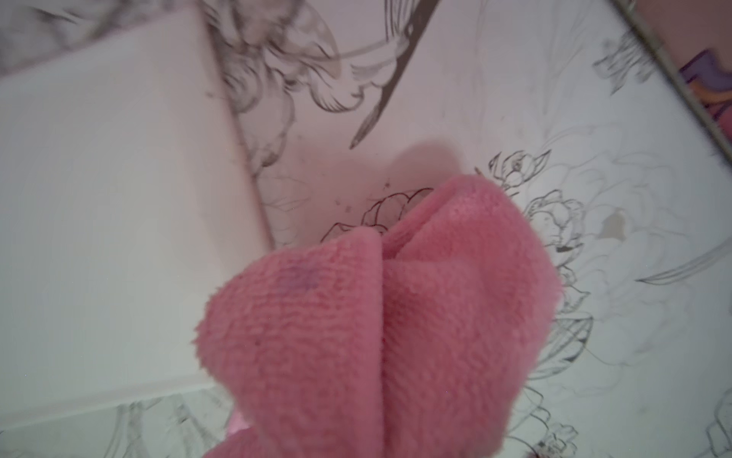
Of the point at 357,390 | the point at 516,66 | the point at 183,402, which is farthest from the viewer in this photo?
the point at 183,402

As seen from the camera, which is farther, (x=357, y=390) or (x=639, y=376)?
(x=639, y=376)

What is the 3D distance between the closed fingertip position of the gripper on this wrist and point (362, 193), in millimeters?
68

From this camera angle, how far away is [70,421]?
0.465ft

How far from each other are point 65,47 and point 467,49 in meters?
0.171

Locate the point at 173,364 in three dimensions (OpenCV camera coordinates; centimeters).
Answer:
(-9.7, 6.7, 13.3)

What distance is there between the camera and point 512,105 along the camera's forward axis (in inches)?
4.29

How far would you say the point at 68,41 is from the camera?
110 mm

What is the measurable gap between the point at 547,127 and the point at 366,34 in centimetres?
8.5

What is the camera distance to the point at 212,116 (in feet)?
0.371

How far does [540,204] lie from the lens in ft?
0.377

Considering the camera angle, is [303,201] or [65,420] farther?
[65,420]

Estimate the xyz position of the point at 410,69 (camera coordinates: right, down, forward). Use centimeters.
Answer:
(2.1, -6.1, 10.8)

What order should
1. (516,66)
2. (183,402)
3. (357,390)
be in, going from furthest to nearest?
(183,402)
(516,66)
(357,390)

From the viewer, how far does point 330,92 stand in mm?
110

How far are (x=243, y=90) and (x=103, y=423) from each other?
0.602ft

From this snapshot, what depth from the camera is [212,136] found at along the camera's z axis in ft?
0.376

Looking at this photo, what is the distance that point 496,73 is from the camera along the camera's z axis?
0.107m

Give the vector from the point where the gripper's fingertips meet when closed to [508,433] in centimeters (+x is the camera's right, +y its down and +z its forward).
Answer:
(7.7, 5.0, 3.8)

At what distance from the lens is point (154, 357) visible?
13.3 cm

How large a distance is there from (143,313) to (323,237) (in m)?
0.099

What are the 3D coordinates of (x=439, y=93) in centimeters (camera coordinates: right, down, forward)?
(3.4, -5.2, 10.9)

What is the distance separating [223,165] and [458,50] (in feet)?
0.365

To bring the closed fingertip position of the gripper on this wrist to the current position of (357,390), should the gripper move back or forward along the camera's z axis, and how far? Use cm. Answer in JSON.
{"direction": "back", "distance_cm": 4.5}

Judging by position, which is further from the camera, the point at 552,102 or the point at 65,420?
the point at 65,420

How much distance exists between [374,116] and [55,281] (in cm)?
17.4

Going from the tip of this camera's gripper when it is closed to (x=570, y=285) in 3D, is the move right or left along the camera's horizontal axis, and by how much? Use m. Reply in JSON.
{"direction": "right", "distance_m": 0.098}
